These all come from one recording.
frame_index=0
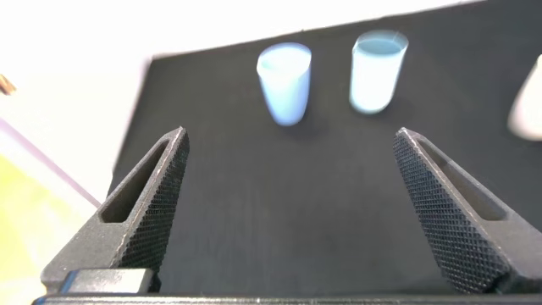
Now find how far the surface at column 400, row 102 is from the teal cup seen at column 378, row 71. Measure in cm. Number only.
10.7
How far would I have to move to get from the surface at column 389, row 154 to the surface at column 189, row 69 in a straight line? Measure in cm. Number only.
49.3
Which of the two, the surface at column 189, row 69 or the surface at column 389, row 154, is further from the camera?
surface at column 189, row 69
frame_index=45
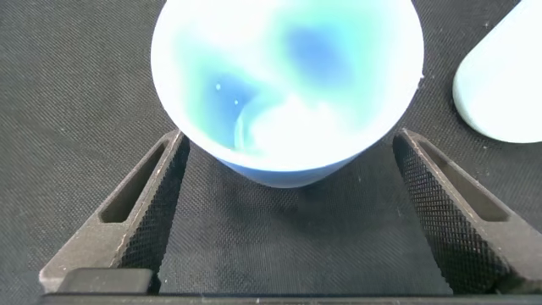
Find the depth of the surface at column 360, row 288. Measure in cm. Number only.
14.9
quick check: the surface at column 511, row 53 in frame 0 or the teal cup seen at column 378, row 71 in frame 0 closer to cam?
teal cup seen at column 378, row 71 in frame 0
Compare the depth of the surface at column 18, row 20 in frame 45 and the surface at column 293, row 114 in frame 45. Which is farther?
surface at column 18, row 20 in frame 45
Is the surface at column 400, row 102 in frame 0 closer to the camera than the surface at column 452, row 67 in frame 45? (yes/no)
No.
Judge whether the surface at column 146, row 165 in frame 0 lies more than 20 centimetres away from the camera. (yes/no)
No.
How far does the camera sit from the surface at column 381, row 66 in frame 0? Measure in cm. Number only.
37.7
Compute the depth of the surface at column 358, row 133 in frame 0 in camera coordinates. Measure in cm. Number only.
43.0
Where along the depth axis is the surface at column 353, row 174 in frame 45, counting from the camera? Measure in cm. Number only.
16.9
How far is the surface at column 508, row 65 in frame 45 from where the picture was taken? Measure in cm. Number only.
12.6
